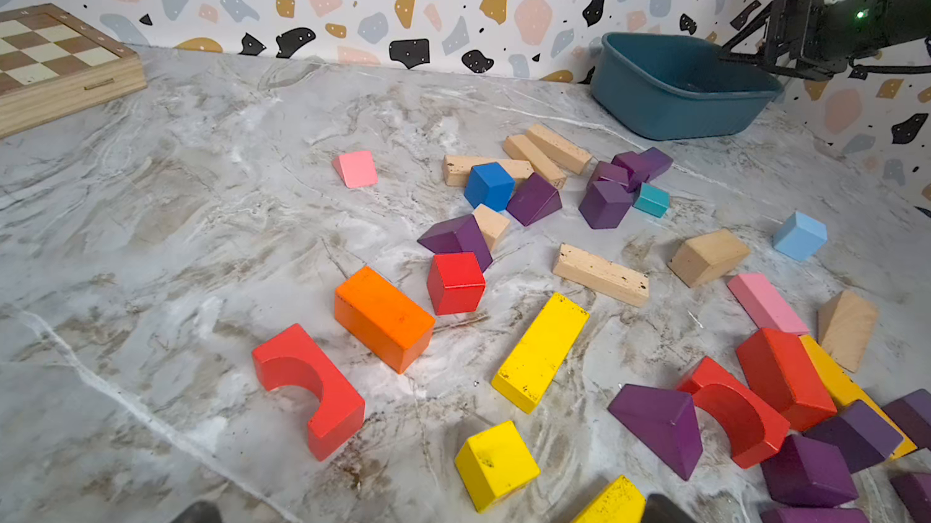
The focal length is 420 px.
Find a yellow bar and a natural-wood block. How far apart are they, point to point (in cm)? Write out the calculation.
Yellow bar: at (845, 390), depth ≈ 29.7 cm
Natural-wood block: at (606, 277), depth ≈ 32.4 cm
Gap in the image plane ≈ 17.7 cm
Depth gap = 32.4 - 29.7 = 2.7 cm
Straight-line distance = √(gap in the image plane² + depth gap²) = √(17.7² + 2.7²) = 17.9 cm
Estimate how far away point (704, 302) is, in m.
0.349
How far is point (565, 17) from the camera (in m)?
0.585
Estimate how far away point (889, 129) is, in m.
0.626
